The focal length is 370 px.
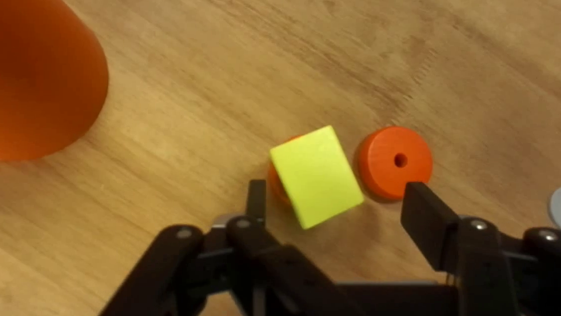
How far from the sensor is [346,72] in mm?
197

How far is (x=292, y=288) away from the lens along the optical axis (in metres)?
0.085

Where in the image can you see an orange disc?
(277, 186)

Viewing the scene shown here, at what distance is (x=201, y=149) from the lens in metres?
0.176

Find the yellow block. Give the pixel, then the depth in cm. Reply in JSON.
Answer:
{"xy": [316, 177], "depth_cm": 14.3}

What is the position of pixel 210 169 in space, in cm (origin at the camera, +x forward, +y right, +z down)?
(17.5, -3.4, 0.6)

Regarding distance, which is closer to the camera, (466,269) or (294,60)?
(466,269)

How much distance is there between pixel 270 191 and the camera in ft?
0.589

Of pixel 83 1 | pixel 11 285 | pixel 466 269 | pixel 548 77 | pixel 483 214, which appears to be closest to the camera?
pixel 466 269

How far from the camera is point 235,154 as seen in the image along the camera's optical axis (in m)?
0.179

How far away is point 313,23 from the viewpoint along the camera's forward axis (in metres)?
0.197

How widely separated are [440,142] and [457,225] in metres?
0.088

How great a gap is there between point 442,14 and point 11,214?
24.4 cm

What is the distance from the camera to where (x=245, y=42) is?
188 millimetres

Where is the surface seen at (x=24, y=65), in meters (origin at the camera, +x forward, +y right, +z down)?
(0.114, -0.081, -0.029)

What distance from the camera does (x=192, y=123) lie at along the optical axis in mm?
177

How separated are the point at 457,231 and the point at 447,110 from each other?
0.343 feet

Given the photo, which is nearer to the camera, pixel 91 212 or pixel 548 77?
pixel 91 212

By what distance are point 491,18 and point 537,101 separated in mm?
55
